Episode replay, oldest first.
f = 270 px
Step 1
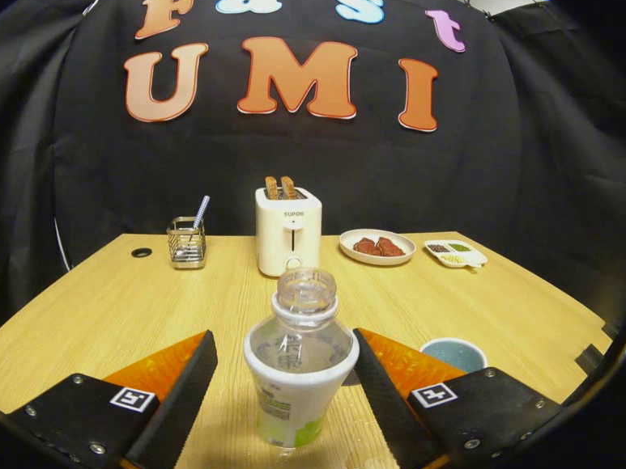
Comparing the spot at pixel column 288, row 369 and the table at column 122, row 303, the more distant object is the table at column 122, row 303.
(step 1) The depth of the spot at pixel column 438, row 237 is 74.8 cm.
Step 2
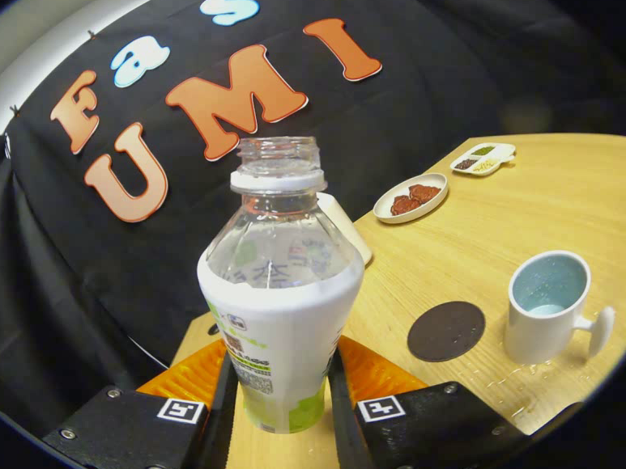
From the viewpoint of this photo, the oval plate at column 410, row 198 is 58.4 cm away.
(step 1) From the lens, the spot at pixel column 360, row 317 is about 36.7 cm away.
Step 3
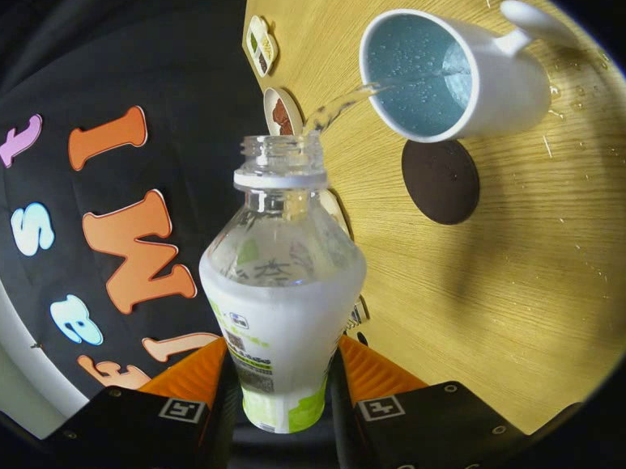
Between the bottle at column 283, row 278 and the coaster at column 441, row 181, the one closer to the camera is the bottle.
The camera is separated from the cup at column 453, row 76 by 14.0 cm.
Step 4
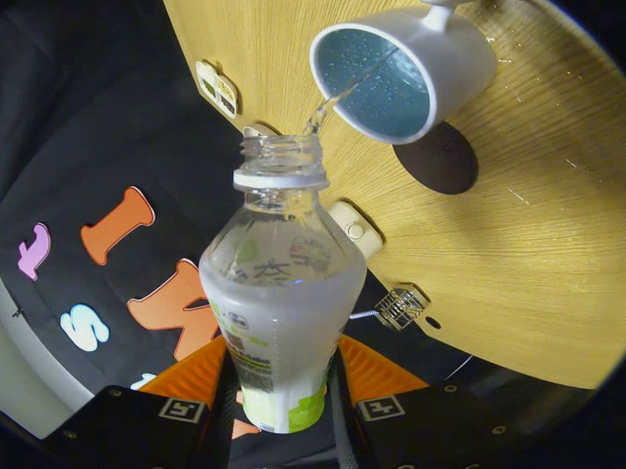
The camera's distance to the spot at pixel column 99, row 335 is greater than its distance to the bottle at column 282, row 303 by 51.4 cm.
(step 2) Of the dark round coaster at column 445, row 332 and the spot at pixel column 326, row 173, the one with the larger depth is the spot at pixel column 326, row 173.
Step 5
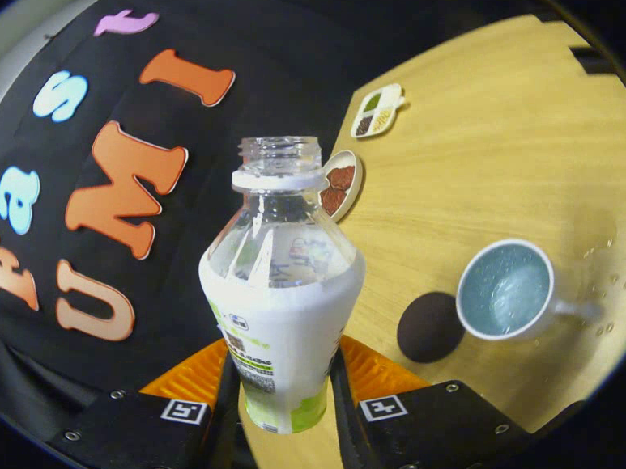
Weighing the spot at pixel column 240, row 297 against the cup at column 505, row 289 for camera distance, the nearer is the spot at pixel column 240, row 297.
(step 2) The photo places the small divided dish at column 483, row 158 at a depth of 52.9 cm.
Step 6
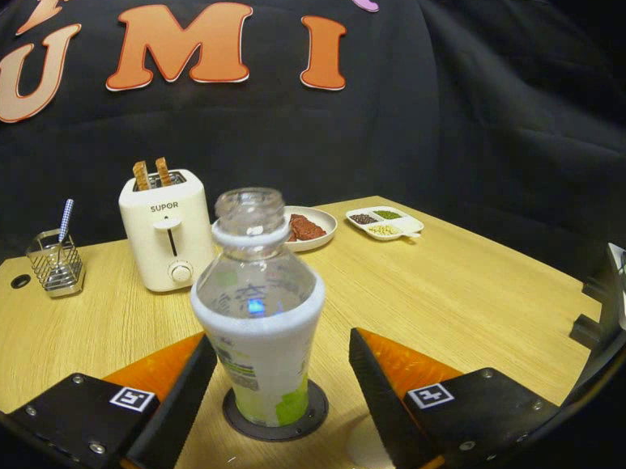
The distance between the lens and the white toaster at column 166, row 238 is 27.2 cm.
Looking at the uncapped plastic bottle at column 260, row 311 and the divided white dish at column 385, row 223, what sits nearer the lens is the uncapped plastic bottle.
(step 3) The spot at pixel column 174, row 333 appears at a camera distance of 63.8 cm.
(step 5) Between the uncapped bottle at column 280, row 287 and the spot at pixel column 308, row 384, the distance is 7.0 cm.
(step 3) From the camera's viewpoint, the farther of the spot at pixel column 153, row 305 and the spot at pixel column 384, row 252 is the spot at pixel column 153, row 305.
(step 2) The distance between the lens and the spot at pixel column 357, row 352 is 11.9 cm.
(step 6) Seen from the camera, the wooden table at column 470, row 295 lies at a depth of 33.2 cm.
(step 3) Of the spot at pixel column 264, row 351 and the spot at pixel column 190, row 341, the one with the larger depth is the spot at pixel column 190, row 341.
